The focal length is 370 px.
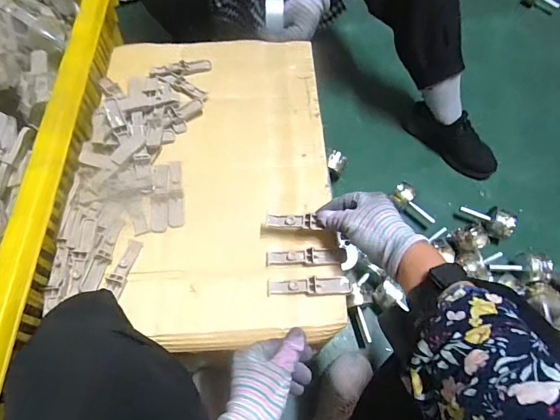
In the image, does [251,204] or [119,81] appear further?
[119,81]

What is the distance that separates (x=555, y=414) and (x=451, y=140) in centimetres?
73.2

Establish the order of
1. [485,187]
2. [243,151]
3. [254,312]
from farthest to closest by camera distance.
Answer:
[485,187] → [243,151] → [254,312]

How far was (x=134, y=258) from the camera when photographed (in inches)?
18.04

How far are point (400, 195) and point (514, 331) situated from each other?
1.653ft

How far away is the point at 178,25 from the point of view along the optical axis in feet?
2.68

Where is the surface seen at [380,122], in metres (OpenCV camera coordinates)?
(0.258, -0.223, 0.935)

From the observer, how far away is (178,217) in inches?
19.20

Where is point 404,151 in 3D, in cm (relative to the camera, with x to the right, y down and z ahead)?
(30.8, -14.6, 90.6)

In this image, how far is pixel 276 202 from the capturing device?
19.90 inches

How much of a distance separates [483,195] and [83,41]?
82.5 centimetres

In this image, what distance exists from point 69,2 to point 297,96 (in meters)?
0.38

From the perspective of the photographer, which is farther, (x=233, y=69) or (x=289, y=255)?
(x=233, y=69)

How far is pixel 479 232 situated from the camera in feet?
2.35

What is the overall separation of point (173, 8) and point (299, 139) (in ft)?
1.58

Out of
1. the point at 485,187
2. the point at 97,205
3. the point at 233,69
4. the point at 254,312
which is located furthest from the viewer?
the point at 485,187

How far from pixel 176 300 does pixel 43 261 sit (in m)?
0.17

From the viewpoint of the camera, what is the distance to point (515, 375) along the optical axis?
0.851 ft

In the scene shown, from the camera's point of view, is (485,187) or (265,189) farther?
(485,187)

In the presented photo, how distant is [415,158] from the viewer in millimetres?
898

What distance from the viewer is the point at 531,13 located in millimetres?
1115

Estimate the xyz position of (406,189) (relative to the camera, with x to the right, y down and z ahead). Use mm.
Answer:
(266, -43, 770)

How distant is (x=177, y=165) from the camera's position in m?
0.52
